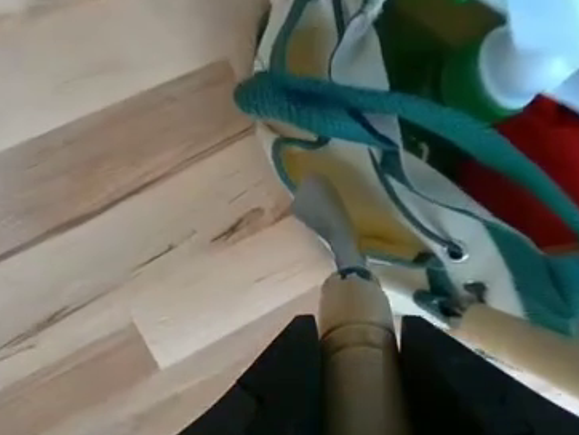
### With y growing downward, would a filter keeping objects whose y is greater than the y of the trowel seen at (354, 304) keep the green-and-white spray bottle seen at (546, 31)?
no

### In pixel coordinates with the origin at the top-left and y increasing downward, which has the larger y value: the green-and-white spray bottle seen at (546, 31) or the trowel seen at (354, 304)?
the trowel

### Using clock directions with 12 straight ahead, is the green-and-white spray bottle seen at (546, 31) nearer 3 o'clock or 9 o'clock for someone behind the camera facing the same way?
3 o'clock

### Suppose the trowel seen at (354, 304) is rotated so it points at the green-and-white spray bottle seen at (546, 31). Does it then point left or right in the camera's view?
right

